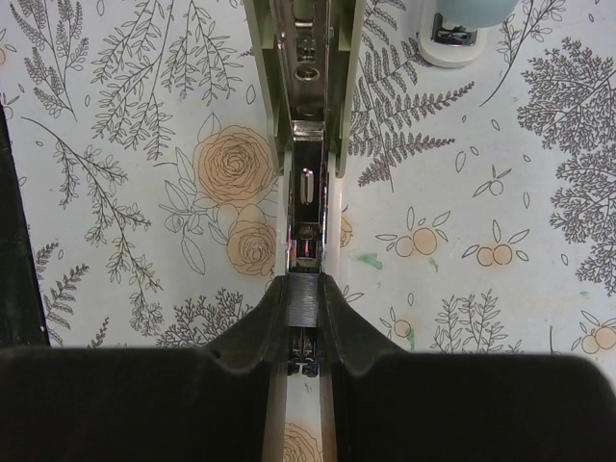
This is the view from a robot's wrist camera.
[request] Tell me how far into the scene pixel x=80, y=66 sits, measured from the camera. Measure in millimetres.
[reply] Depth: 190 millimetres.
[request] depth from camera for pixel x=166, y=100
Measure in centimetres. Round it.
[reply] 19 centimetres or so.
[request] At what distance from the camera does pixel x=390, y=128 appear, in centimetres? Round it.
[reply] Depth: 18 centimetres.
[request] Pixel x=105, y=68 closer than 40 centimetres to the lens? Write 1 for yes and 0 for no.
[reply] 1
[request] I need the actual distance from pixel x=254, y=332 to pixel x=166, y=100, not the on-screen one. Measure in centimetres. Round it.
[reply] About 15 centimetres, straight-line.
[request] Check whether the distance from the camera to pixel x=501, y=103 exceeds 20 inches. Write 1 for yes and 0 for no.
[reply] 0
